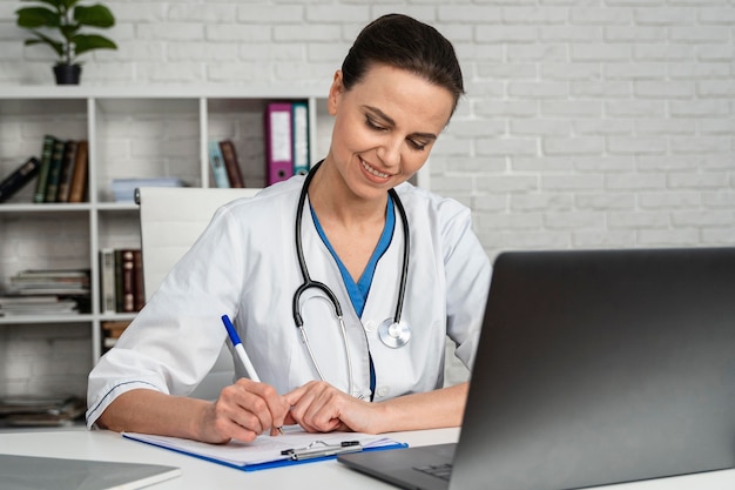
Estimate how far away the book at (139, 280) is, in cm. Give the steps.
Edge pixels: (140, 249), (139, 310)
Physical span ~ 22.1 cm
Span in the image = sqrt((140 - 139)**2 + (310 - 249)**2) = 61 px
Focal length ~ 890 px
Depth = focal length * physical span / span in the image = 890 * 22.1 / 61 = 322.4 cm
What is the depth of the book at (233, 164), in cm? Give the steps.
Edge pixels: (225, 140), (238, 188)
Physical span ~ 18.7 cm
Span in the image = sqrt((238 - 225)**2 + (188 - 140)**2) = 50 px
Depth = focal length * physical span / span in the image = 890 * 18.7 / 50 = 332.9 cm
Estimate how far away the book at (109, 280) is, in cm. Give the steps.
Edge pixels: (107, 248), (109, 312)
Physical span ~ 23.1 cm
Span in the image = sqrt((109 - 107)**2 + (312 - 248)**2) = 64 px
Depth = focal length * physical span / span in the image = 890 * 23.1 / 64 = 321.2 cm
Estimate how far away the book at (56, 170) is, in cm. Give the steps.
Edge pixels: (60, 140), (50, 202)
Physical span ~ 23.2 cm
Span in the image = sqrt((60 - 50)**2 + (202 - 140)**2) = 63 px
Depth = focal length * physical span / span in the image = 890 * 23.2 / 63 = 327.7 cm
